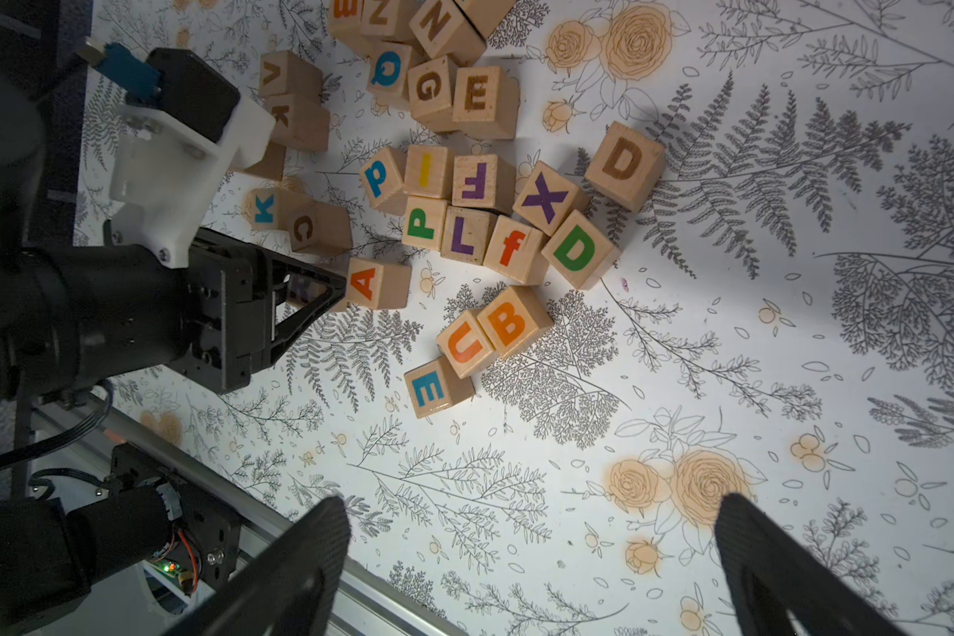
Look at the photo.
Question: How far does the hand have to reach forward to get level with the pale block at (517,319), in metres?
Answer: About 0.126 metres.

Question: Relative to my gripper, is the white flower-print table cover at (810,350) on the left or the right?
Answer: Right.

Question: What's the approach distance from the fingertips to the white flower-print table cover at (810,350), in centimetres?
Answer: About 9.9 centimetres.

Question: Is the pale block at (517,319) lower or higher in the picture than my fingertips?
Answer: Higher.

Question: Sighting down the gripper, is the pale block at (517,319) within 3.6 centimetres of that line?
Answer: Yes.

